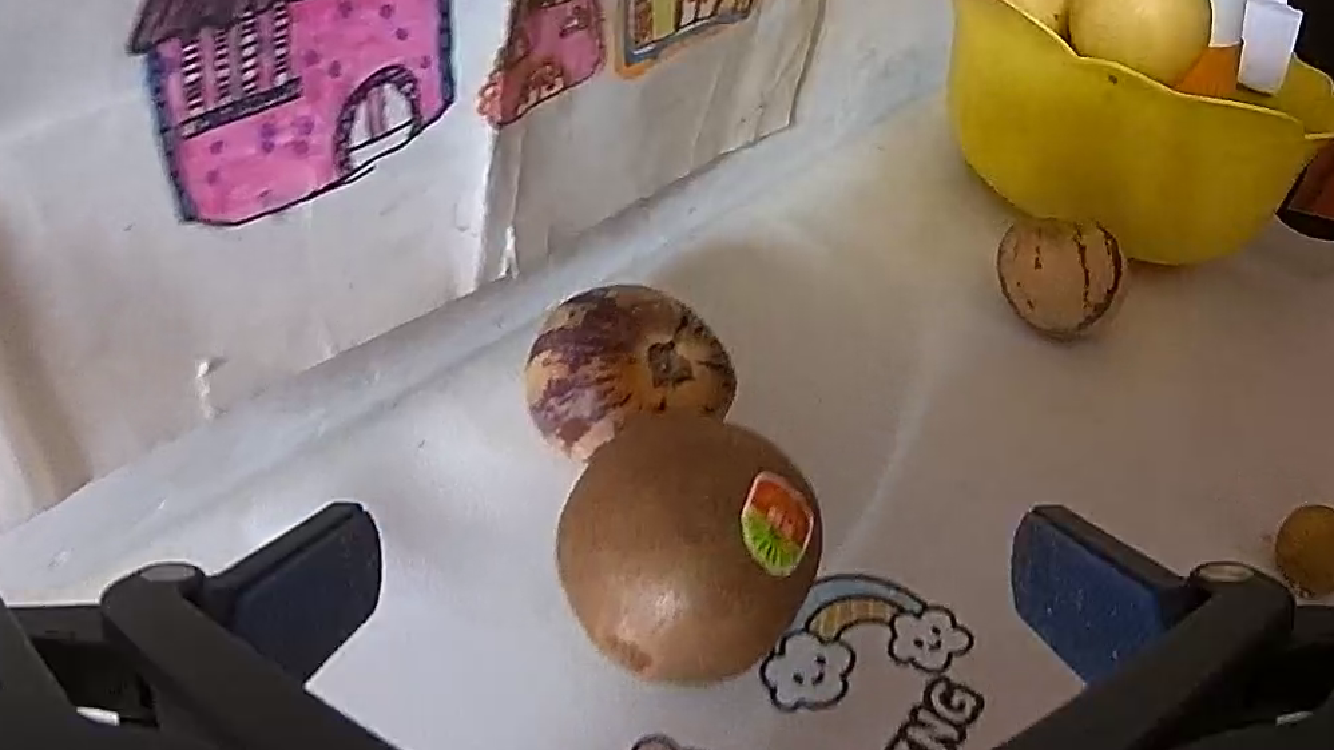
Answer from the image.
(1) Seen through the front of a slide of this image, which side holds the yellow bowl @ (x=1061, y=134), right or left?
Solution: right
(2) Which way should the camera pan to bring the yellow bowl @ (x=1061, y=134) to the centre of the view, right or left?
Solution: right
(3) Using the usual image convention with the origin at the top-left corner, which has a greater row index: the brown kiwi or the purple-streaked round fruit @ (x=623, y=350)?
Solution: the brown kiwi
